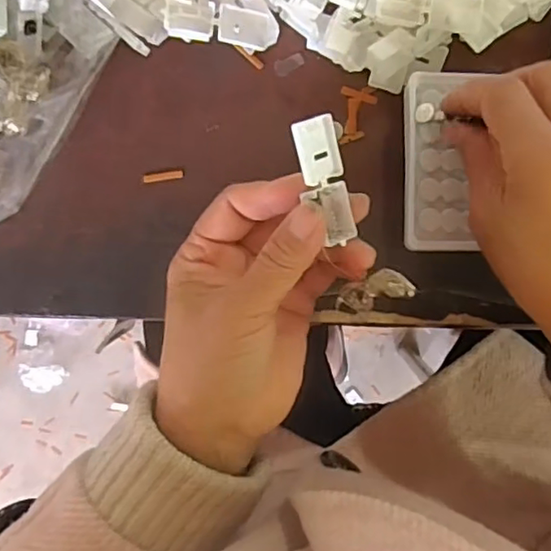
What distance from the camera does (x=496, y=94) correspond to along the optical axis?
249 mm

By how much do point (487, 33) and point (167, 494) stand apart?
0.28m

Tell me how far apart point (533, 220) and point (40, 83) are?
0.791ft

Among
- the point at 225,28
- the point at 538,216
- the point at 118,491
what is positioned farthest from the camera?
the point at 225,28

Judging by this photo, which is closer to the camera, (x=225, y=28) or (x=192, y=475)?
(x=192, y=475)

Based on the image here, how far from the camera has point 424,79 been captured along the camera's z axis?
31.2cm

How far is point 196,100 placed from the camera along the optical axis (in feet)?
1.13

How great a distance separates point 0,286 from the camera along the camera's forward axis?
344 millimetres

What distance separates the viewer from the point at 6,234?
344 millimetres

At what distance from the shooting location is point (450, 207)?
1.029 feet

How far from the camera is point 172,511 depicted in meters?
0.27

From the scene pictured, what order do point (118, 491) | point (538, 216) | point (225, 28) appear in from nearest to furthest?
point (538, 216) → point (118, 491) → point (225, 28)

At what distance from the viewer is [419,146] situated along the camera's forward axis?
0.31m

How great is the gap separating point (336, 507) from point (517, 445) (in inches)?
8.72

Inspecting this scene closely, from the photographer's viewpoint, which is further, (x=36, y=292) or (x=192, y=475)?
(x=36, y=292)

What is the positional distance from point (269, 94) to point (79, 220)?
0.13 meters

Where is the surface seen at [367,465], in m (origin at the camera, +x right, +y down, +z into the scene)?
(0.058, 0.118, 0.377)

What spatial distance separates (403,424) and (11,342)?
0.86 meters

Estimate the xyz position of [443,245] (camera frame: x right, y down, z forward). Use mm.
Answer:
(90, -16, 311)

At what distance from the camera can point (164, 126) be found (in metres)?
0.35

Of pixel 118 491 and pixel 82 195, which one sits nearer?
pixel 118 491

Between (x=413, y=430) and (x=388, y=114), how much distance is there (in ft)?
0.68

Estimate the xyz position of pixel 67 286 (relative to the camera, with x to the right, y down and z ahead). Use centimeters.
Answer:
(-11.6, 0.5, 34.5)
